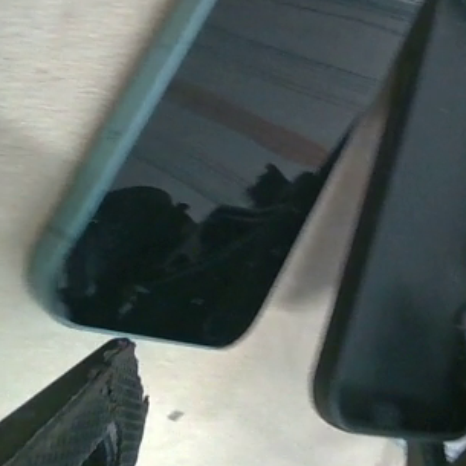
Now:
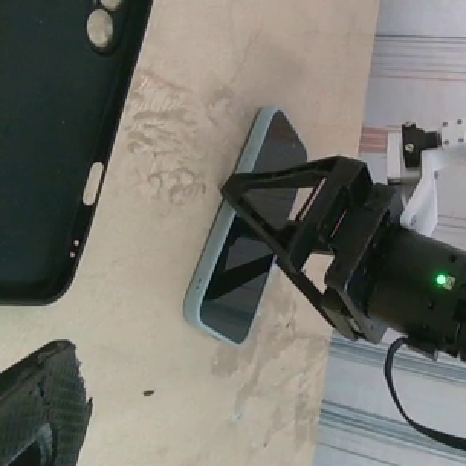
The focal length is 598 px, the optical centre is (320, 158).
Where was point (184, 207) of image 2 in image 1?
hidden
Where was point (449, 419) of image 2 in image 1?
out of view
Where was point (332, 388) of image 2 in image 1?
out of view
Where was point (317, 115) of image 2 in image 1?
out of view
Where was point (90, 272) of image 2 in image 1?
hidden
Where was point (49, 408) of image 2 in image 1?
on the gripper
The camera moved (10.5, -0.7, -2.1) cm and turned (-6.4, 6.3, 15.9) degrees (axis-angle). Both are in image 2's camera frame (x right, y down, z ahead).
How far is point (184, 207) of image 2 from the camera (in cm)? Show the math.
In image 1: hidden, so can't triangulate
Depth by eye ≈ 32.9 cm
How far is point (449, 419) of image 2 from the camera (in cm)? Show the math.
In image 1: out of view, so can't triangulate
Depth by eye ≈ 59.4 cm
